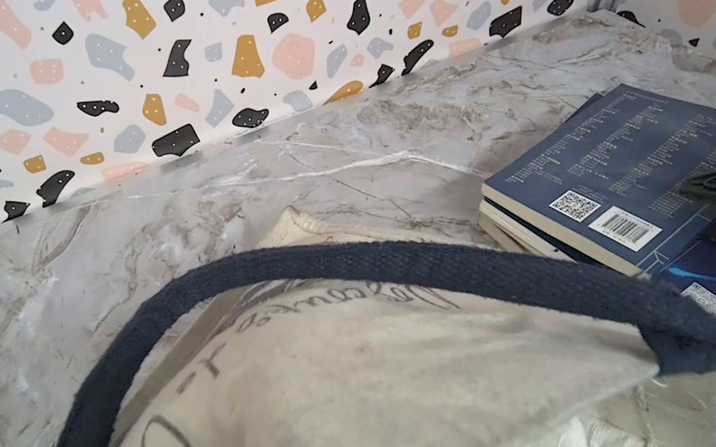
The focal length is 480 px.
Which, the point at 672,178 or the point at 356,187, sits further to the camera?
the point at 356,187

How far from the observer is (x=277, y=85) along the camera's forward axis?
23.29 inches

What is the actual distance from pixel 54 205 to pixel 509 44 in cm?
65.0

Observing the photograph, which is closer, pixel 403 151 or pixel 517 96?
pixel 403 151

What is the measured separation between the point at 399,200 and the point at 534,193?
0.135 metres

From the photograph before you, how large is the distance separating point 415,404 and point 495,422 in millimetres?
15

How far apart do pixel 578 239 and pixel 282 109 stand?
14.82 inches

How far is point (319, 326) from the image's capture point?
0.399 ft

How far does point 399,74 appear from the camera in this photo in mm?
694

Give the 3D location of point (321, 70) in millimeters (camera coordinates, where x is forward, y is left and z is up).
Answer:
(616, 52, 182)

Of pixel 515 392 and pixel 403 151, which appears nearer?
pixel 515 392

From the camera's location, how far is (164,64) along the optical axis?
1.622ft

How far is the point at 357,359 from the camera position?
0.365ft

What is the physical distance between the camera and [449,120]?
59.8 cm

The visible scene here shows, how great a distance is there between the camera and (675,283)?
1.216 ft

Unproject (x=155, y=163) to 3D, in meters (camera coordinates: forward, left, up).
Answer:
(0.553, 0.250, 0.069)

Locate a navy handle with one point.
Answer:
(407, 264)

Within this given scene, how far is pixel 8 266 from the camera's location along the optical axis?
42.6 centimetres
